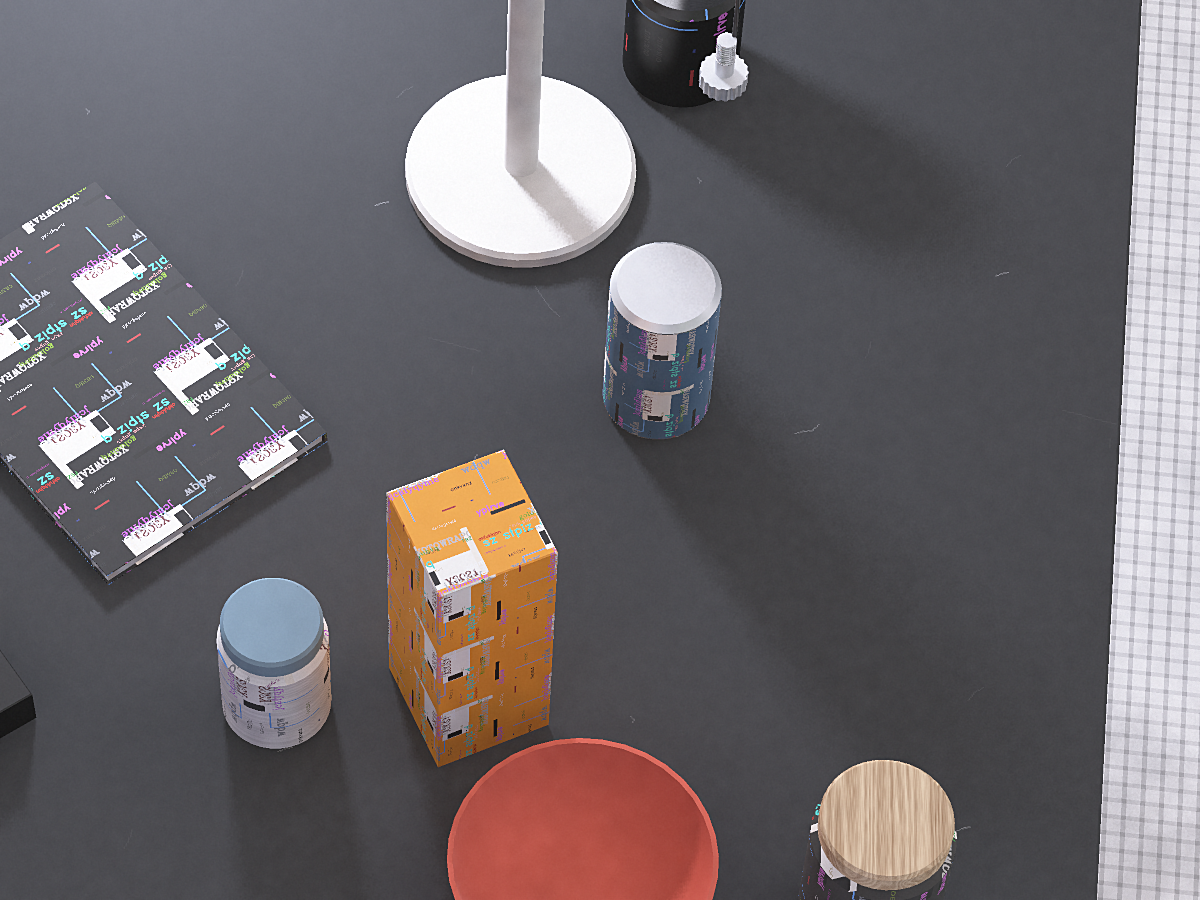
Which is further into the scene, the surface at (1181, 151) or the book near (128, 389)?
the surface at (1181, 151)

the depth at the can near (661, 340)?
232 centimetres

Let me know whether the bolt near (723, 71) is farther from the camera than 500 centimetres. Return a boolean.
false

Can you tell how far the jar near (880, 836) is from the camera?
213 centimetres

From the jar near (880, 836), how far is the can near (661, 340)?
35 centimetres

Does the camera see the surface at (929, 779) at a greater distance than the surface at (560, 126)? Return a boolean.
false

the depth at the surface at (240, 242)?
248 centimetres

